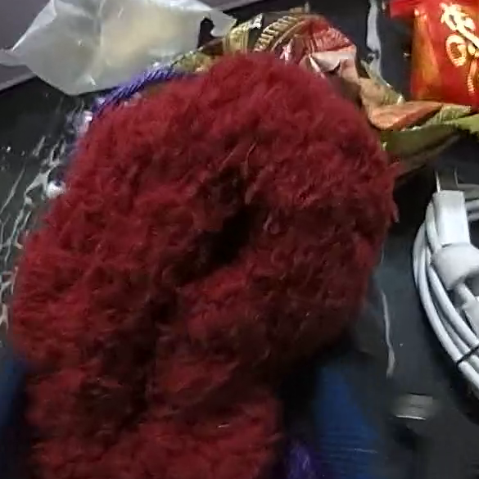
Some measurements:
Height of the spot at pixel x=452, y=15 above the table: 3 cm
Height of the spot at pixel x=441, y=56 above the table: 2 cm
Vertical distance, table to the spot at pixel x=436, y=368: 0 cm
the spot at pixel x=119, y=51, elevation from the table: 5 cm
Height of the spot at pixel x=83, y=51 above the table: 5 cm
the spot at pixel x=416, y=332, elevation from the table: 0 cm
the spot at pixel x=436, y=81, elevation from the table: 2 cm
